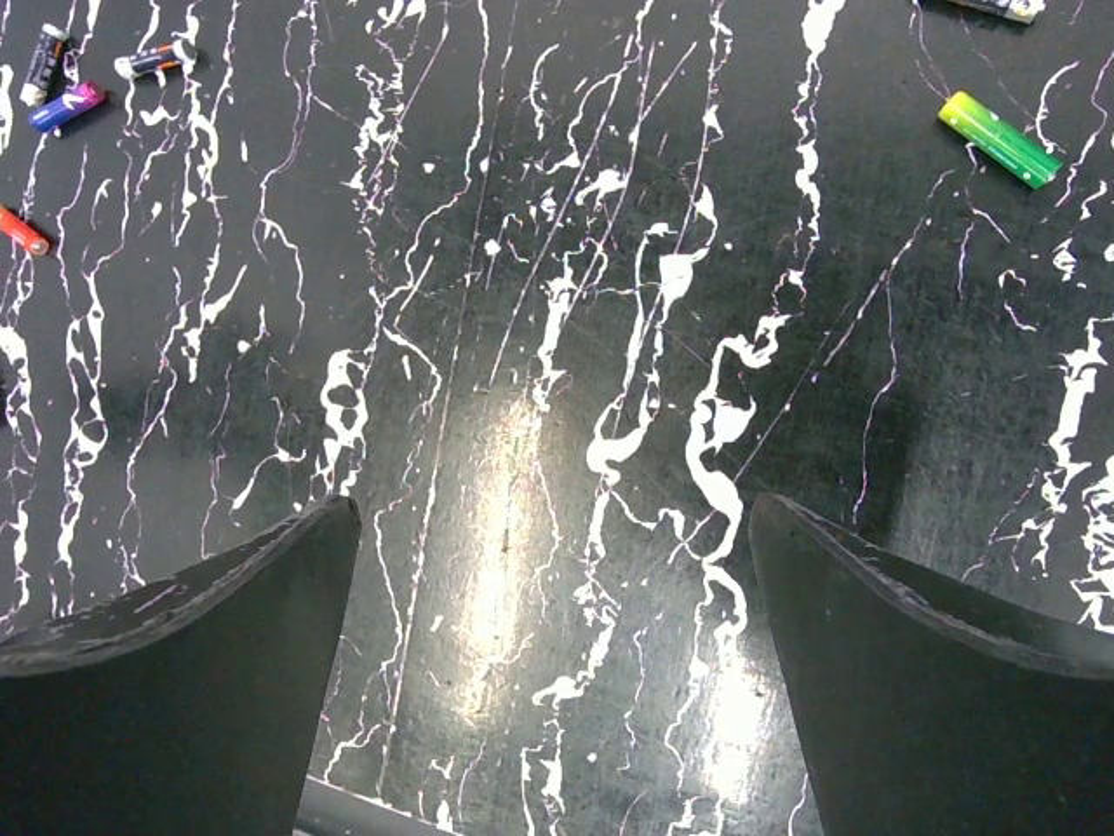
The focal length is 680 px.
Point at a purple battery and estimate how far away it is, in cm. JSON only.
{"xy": [79, 100], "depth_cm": 34.9}
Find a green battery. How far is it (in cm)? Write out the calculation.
Position in the image: (1031, 164)
Opposite edges: (947, 100), (1051, 178)
Span in the image = √((1051 - 947)² + (178 - 100)²) = 130 px
Actual span ≈ 4.4 cm
Distance = focal length × actual span / span in the image = 680 × 4.4 / 130 = 23.0 cm
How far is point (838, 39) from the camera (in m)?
0.254
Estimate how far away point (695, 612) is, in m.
0.269
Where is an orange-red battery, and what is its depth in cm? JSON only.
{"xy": [13, 227], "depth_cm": 36.3}
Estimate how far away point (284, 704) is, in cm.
11.0
